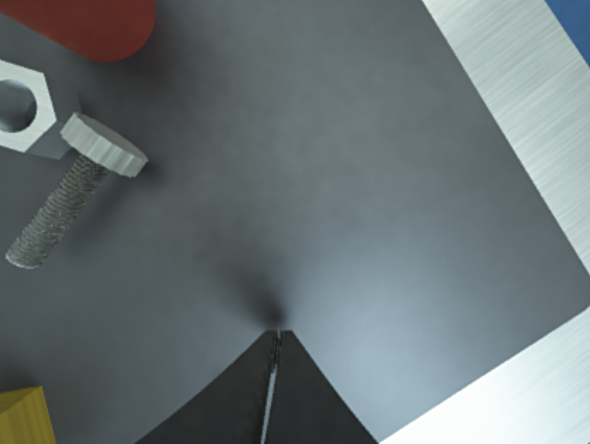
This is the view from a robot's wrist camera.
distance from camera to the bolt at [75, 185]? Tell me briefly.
About 110 millimeters from the camera.
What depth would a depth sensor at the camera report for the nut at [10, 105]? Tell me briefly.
Roughly 120 millimeters from the viewpoint.
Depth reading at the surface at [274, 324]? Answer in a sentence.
It's about 133 millimeters away.
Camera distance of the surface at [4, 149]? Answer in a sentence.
The camera is 128 millimeters from the surface at [4, 149].
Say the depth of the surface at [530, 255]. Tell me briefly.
About 132 millimeters from the camera.
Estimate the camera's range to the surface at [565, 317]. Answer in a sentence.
I'd say 134 millimeters.
